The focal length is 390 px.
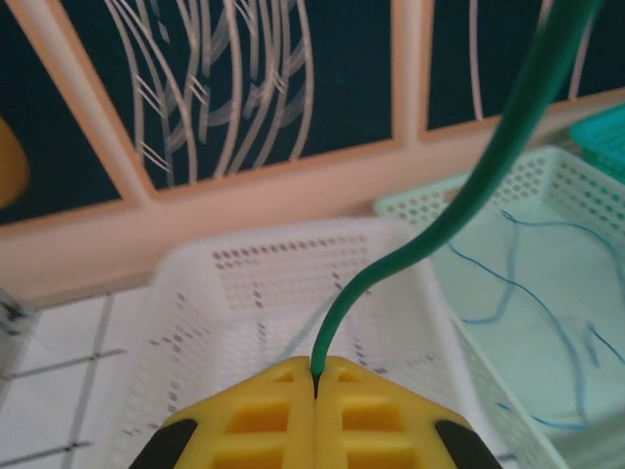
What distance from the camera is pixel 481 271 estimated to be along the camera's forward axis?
1.491 ft

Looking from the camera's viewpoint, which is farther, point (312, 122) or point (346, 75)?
point (312, 122)

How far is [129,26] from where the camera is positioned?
36.3 cm

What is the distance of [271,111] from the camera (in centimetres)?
44.1

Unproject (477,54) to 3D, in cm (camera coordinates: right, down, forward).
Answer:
(19.1, -20.9, 43.8)

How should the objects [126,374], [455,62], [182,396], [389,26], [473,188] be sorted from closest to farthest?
[473,188] < [126,374] < [182,396] < [389,26] < [455,62]

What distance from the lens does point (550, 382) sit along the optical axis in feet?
1.15

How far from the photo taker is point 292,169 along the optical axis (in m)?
0.49

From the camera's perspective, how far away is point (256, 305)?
44.7cm

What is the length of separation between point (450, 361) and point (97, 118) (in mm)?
417

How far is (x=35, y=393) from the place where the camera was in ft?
1.39

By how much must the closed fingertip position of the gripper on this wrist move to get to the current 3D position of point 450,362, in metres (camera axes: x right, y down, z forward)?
(0.098, 0.055, 0.179)

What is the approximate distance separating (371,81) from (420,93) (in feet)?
0.21

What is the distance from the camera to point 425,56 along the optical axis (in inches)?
16.92

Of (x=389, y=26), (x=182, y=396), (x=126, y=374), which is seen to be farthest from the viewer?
(x=389, y=26)

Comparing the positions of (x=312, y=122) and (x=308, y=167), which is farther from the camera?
(x=308, y=167)

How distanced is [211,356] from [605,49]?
1.931ft

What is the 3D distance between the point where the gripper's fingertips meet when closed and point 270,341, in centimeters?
34.5

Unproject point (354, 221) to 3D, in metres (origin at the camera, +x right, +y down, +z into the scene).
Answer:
(0.046, -0.016, 0.398)

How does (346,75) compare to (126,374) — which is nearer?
(126,374)

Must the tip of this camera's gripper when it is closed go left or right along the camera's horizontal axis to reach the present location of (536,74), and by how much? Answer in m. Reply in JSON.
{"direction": "right", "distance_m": 0.024}

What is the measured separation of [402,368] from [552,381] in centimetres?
13.5

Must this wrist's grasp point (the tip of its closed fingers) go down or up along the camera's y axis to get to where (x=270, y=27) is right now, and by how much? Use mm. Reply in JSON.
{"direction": "up", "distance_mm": 243}

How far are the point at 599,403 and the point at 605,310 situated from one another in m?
0.11

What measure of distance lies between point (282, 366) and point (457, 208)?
5.2 cm

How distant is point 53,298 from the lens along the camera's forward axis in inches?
21.55

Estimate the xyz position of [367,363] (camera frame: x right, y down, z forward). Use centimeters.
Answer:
(5.8, 12.8, 38.9)
